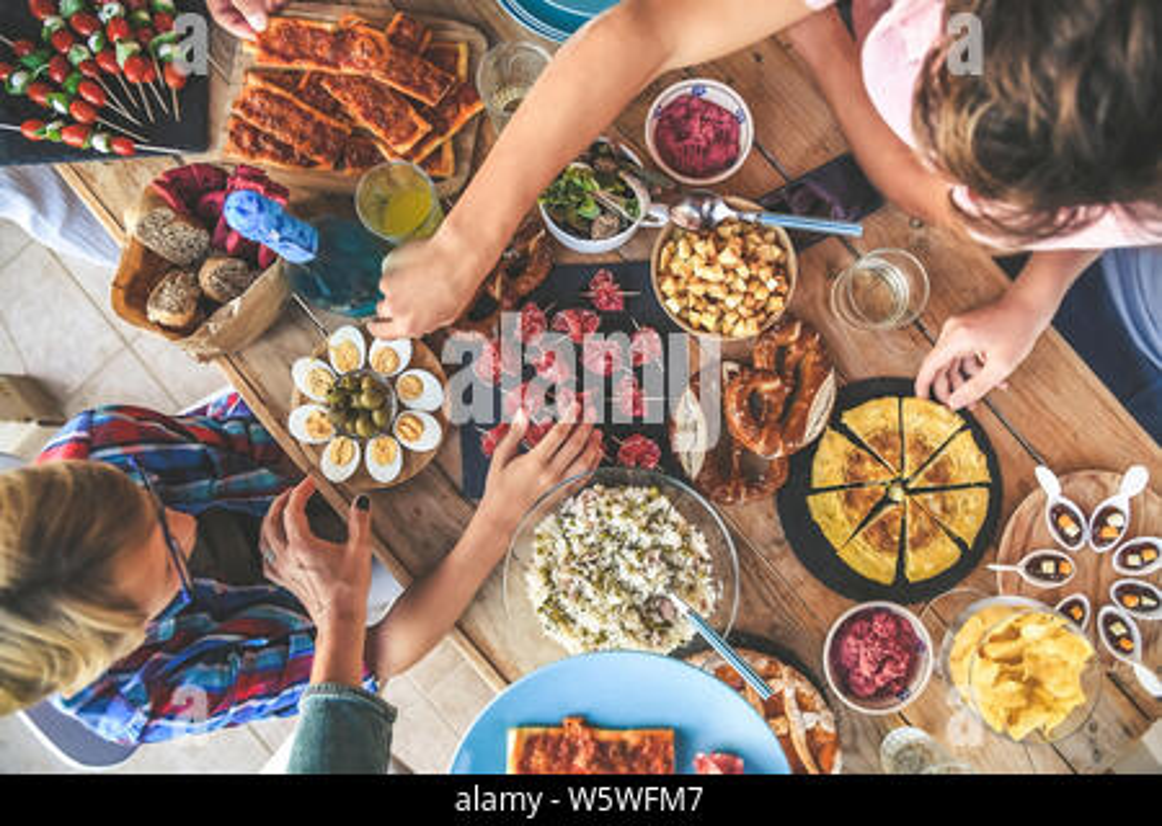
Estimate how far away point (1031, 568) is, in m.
1.242
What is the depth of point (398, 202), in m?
1.209
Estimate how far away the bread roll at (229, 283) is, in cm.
121.0
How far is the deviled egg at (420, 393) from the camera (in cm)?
128.3
